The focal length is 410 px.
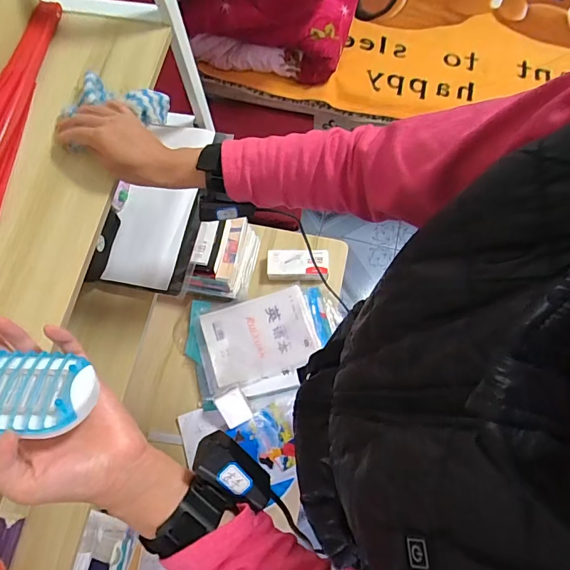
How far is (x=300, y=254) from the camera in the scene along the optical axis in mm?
1083

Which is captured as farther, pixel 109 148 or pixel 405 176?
pixel 109 148

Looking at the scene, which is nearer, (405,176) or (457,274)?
(457,274)

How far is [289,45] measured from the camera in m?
1.155

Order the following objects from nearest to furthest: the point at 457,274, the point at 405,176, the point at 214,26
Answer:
the point at 457,274, the point at 405,176, the point at 214,26

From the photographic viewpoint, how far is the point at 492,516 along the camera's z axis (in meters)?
0.198

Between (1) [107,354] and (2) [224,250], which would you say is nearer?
(1) [107,354]

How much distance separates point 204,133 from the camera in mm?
735

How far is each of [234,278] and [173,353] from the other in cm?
25.0

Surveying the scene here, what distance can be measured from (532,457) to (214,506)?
26.0 cm

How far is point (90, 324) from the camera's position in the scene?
65.5 cm

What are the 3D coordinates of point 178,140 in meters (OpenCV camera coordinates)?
(-0.190, -0.258, 0.739)

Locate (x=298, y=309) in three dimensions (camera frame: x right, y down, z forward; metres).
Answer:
(0.033, 0.062, 1.046)

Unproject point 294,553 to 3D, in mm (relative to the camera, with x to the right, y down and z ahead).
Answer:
(8, 220, 336)

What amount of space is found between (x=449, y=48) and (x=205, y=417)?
1.277 metres

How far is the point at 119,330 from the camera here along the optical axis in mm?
671

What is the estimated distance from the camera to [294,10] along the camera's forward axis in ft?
3.429

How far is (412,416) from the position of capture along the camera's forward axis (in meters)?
0.275

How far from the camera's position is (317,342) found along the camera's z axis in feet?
3.332

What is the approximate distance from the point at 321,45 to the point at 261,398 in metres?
0.953

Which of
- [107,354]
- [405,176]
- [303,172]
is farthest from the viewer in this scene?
[107,354]

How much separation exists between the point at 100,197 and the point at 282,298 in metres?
0.623

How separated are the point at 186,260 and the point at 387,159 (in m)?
0.402
